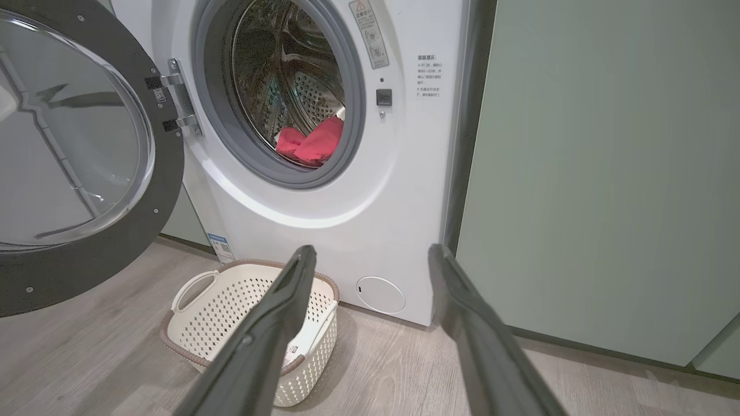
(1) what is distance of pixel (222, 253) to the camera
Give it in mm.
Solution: ~816 mm.
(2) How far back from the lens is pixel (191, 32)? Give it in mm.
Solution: ~478 mm.
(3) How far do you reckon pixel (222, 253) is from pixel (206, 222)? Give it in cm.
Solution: ~10.9 cm.
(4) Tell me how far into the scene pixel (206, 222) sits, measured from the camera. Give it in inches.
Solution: ~29.7 in.
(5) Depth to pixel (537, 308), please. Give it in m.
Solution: ~0.524 m.
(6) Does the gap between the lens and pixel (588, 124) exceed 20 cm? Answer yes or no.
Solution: Yes.
